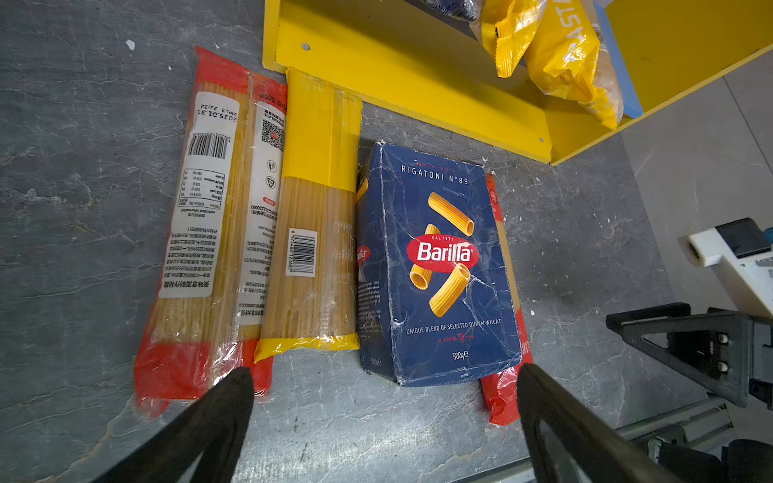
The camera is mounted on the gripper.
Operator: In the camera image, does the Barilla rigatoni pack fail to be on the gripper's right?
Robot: no
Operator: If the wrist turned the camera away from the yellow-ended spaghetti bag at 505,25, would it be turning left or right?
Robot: left
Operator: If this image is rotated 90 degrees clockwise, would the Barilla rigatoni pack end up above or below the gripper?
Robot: below
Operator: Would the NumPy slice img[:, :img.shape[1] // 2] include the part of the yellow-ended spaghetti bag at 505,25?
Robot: no
